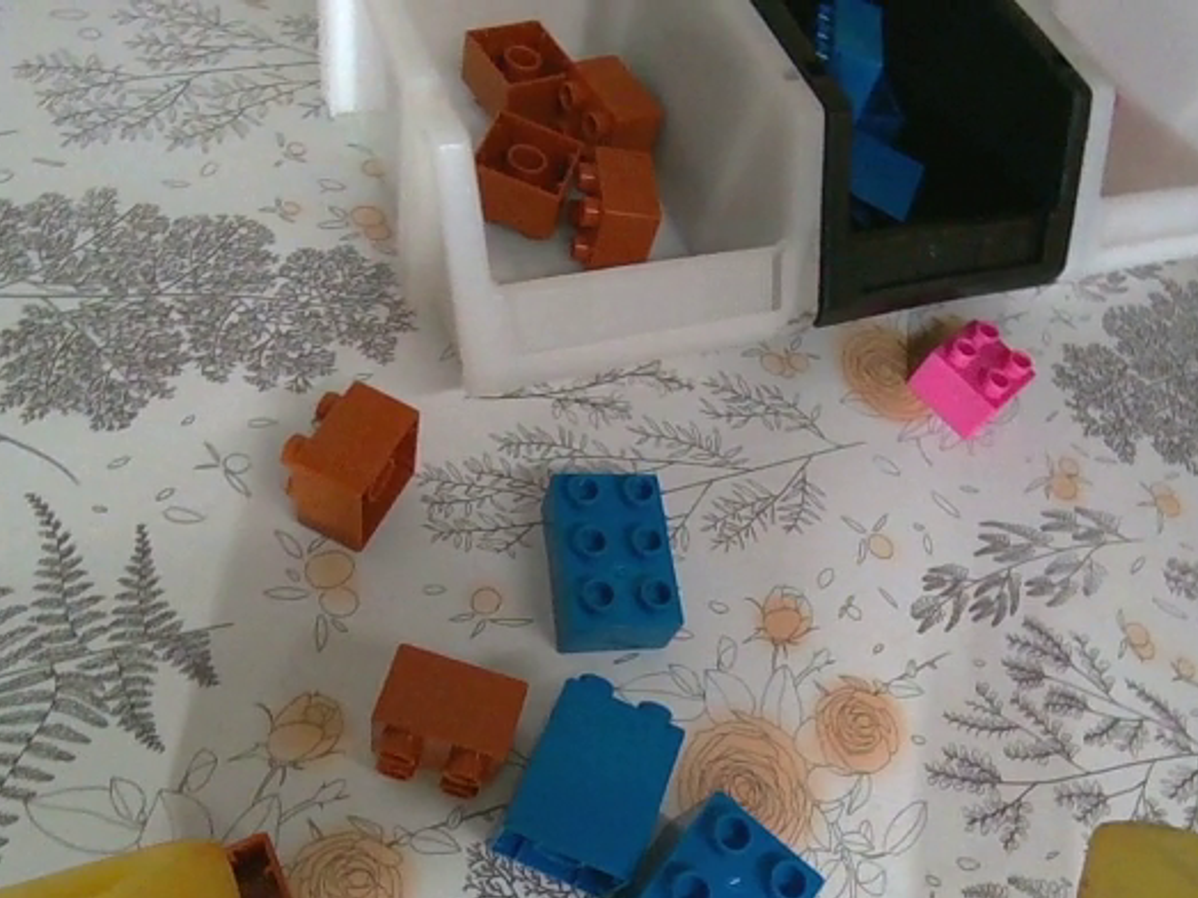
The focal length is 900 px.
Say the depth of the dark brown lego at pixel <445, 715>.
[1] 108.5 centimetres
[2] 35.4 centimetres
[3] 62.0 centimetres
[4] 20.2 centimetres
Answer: 4
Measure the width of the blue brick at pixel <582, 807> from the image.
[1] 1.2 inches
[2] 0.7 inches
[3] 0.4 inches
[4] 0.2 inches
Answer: 1
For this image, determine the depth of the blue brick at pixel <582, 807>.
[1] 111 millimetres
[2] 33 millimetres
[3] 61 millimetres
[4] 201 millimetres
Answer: 4
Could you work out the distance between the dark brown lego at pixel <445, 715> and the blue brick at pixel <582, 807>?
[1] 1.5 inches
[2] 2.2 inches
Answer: 1
